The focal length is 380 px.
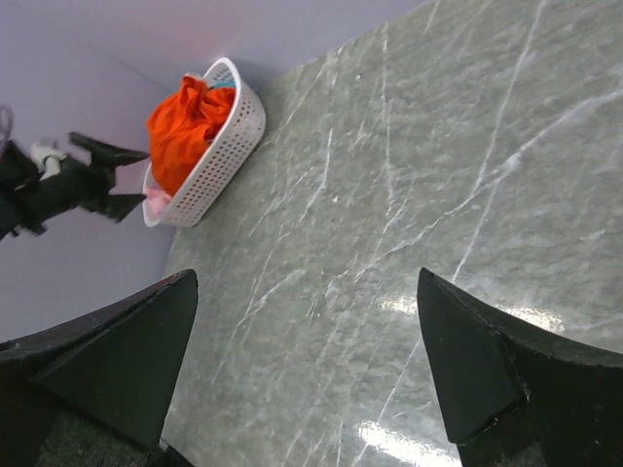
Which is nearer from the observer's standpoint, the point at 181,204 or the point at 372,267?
the point at 372,267

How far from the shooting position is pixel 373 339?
0.420 m

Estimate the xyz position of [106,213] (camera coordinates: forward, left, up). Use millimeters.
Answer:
(657, 368, 31)

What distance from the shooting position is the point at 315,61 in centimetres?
68.1

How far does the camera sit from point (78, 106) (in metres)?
0.805

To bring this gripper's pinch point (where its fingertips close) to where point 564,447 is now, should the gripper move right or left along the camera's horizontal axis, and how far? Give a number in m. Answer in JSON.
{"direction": "right", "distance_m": 0.046}

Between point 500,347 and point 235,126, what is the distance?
65.3cm

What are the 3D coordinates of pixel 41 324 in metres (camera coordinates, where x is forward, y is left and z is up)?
(0.743, 0.546, -0.183)

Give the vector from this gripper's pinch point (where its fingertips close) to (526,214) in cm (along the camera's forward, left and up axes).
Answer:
(19.9, -19.5, 3.4)

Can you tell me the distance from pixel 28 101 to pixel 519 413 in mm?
955

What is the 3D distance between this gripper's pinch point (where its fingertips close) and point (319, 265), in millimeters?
367

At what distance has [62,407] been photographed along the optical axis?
7.2 centimetres

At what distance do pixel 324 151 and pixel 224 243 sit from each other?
0.266 m

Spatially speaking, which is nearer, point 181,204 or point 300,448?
point 300,448

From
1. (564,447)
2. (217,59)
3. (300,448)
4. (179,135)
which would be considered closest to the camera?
(564,447)

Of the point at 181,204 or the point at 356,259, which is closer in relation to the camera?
the point at 356,259

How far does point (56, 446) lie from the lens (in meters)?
0.073

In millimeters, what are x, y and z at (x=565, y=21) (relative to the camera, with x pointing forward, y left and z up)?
(379, -246, 210)

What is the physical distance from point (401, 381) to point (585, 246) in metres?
0.207

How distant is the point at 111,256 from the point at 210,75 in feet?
1.461

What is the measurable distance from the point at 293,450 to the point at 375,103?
1.518 feet

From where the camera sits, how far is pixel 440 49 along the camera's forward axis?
483mm

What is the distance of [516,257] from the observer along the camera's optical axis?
1.122 ft

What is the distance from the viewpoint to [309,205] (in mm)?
570

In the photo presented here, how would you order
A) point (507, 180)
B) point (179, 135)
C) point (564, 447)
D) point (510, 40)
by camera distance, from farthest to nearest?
point (179, 135), point (510, 40), point (507, 180), point (564, 447)

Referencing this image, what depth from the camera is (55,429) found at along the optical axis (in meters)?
0.071

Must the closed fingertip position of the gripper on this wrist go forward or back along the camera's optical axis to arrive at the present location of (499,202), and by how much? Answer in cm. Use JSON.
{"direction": "forward", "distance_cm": 21.9}
